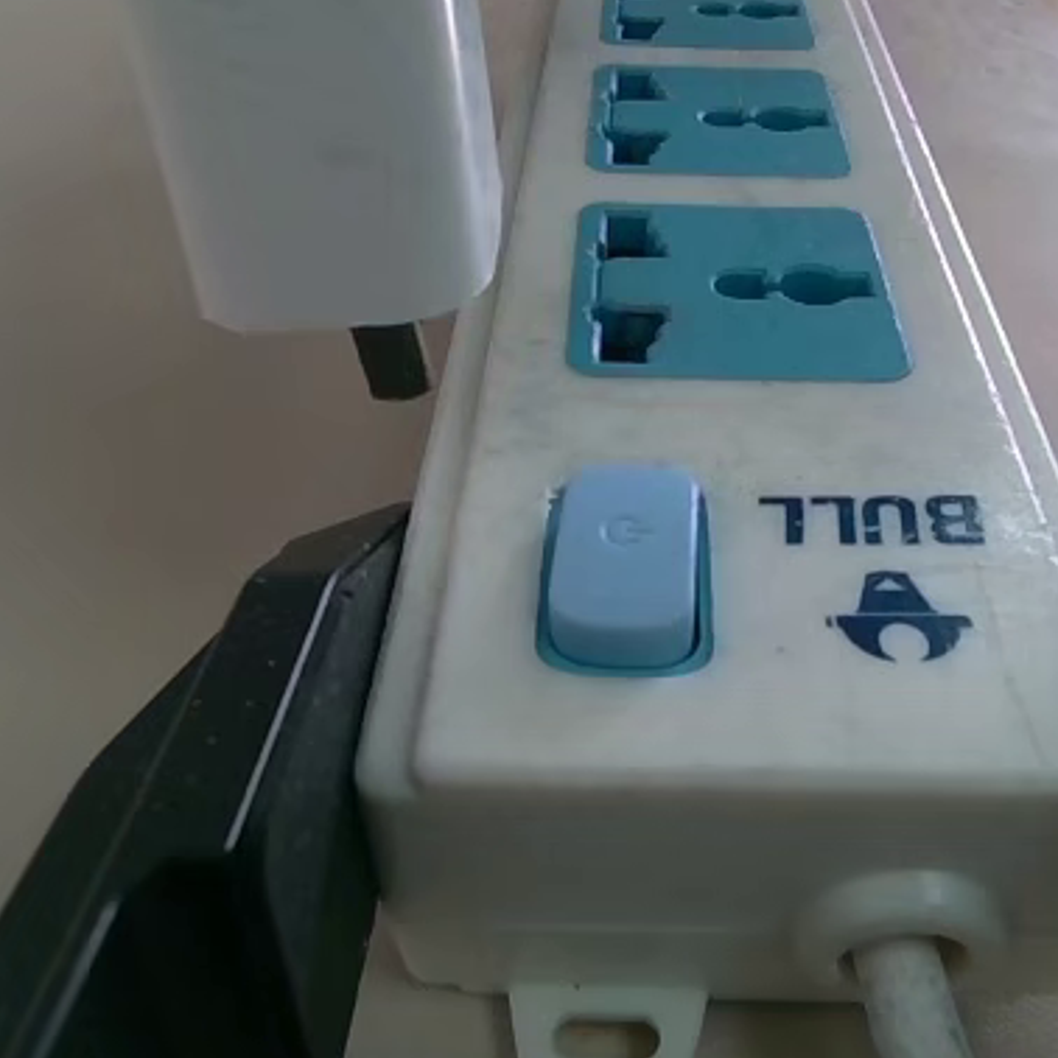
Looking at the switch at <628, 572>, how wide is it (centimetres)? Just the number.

1.2

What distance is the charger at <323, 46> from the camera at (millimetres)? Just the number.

75

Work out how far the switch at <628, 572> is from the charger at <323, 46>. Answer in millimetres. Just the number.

43

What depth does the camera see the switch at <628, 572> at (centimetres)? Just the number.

8.1

